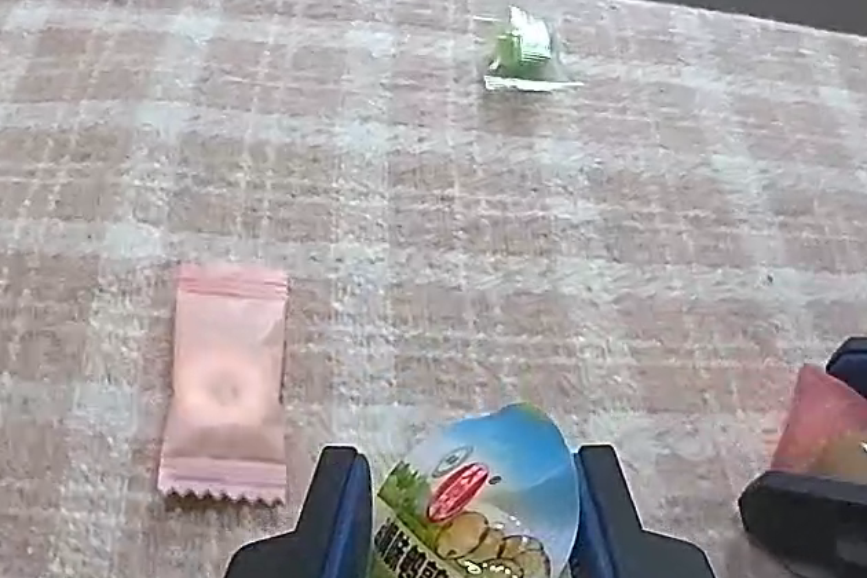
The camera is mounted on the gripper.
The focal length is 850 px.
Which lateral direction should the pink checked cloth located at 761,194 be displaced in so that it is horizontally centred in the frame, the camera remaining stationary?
Left
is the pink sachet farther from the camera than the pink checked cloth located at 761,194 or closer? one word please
Closer
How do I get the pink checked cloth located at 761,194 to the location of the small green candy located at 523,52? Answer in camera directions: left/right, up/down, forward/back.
Left by 0.062 m / up by 0.039 m / forward by 0.012 m
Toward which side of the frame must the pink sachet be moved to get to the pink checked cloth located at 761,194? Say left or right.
Right
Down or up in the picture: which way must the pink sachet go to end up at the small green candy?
Up
